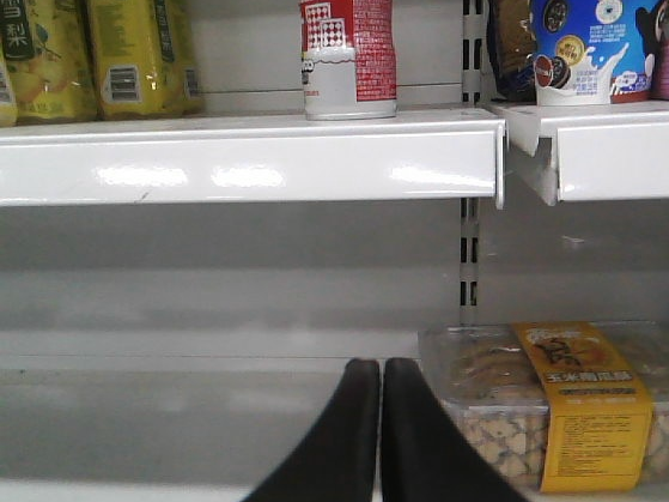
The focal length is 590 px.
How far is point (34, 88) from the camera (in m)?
0.42
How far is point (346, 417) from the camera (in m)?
0.09
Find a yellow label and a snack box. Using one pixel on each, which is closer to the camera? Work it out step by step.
Yellow label: at (600, 401), depth ≈ 42.9 cm
Snack box: at (480, 374), depth ≈ 48.8 cm
Compare the depths: 42.9 < 48.8
Answer: yellow label
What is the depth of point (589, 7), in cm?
33.3
